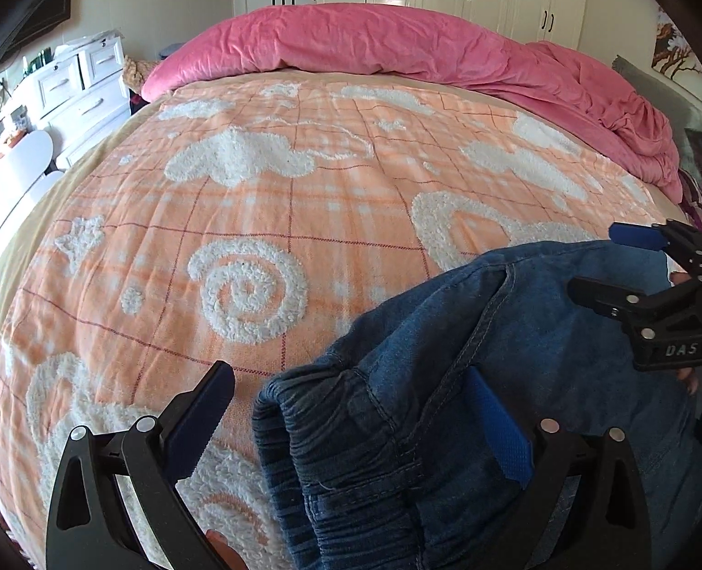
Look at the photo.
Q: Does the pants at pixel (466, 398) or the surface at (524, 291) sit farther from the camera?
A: the surface at (524, 291)
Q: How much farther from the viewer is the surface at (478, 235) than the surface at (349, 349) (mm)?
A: roughly 67mm
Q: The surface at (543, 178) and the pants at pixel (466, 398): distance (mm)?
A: roughly 288mm
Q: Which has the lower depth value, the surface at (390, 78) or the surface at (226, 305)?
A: the surface at (226, 305)
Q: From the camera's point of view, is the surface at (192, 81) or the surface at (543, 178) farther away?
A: the surface at (192, 81)
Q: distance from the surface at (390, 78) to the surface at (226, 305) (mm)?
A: roughly 573mm
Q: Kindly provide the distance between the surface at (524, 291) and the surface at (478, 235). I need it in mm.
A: roughly 62mm
